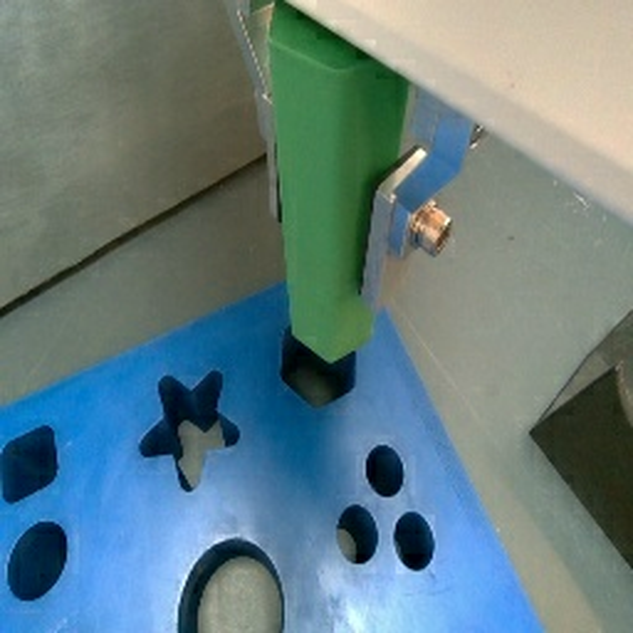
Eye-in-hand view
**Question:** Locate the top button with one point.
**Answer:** Not visible.

